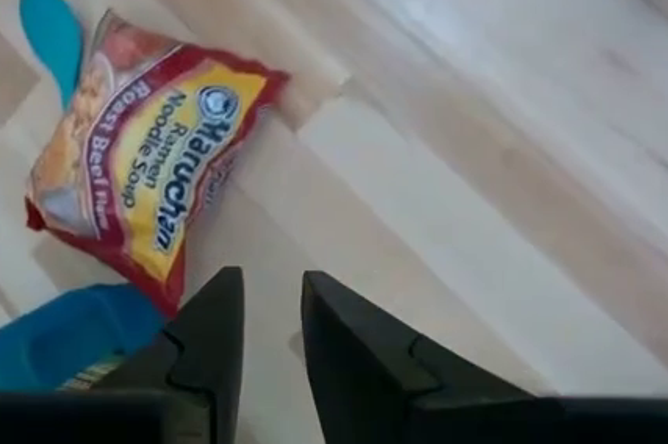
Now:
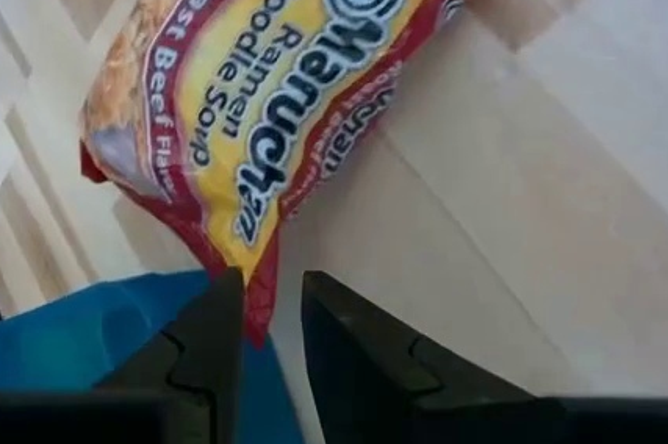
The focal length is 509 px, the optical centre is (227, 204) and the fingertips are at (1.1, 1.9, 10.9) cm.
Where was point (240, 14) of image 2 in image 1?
[148, 117]
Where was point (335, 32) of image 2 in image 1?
[205, 126]
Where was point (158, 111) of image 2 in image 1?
[97, 176]
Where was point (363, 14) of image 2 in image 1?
[218, 117]
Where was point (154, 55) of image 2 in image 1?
[91, 141]
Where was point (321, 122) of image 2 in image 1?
[202, 176]
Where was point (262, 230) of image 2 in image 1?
[174, 242]
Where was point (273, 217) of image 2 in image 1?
[182, 233]
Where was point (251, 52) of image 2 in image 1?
[158, 138]
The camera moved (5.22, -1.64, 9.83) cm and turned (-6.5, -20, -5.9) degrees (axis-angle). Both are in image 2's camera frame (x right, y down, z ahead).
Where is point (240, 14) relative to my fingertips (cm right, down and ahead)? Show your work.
Same point in image 1: (148, 117)
Lens distortion: small
Corrected for the turn = (148, 117) rotated by (6.5, 20, 5.9) degrees = (341, 56)
Shift in x = 341 − 240 = 101 px
Pixels from centre = 341 − 227 = 114 px
Depth = (focal length × move right − pixels from centre × move ahead) ÷ shift = (509 × 5.22 − 114 × 9.83) ÷ 101 = (2656.98 − 1120.62) ÷ 101 = 1536.36 ÷ 101 = 15.2 cm
Right of the camera = (x − centre x) × depth ÷ focal length = (240 − 227) × 15.2 ÷ 509 = 0.4 cm
Down from the camera = (y − centre y) × depth ÷ focal length = (14 − 204) × 15.2 ÷ 509 = -5.7 cm
Offset = (right, down, depth) − fingertips = (0.4, -5.7, 15.2) − (1.1, 1.9, 10.9) = (-0.7, -7.6, 4.3) cm
If I closed now, would that point be between the fingertips? no
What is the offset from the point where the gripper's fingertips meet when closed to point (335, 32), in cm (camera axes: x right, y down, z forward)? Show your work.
Same point in image 1: (205, 126)
Lens distortion: small
Corrected for the turn = (205, 126) rotated by (6.5, 20, 5.9) degrees = (402, 67)
Shift in x = 402 − 335 = 67 px
Pixels from centre = 402 − 227 = 175 px
Depth = (focal length × move right − pixels from centre × move ahead) ÷ shift = (509 × 5.22 − 175 × 9.83) ÷ 67 = (2656.98 − 1720.25) ÷ 67 = 936.73 ÷ 67 = 14.0 cm
Right of the camera = (x − centre x) × depth ÷ focal length = (335 − 227) × 14.0 ÷ 509 = 3.0 cm
Down from the camera = (y − centre y) × depth ÷ focal length = (32 − 204) × 14.0 ÷ 509 = -4.7 cm
Offset = (right, down, depth) − fingertips = (3.0, -4.7, 14.0) − (1.1, 1.9, 10.9) = (1.9, -6.6, 3.1) cm
If I closed now, would that point be between the fingertips? no
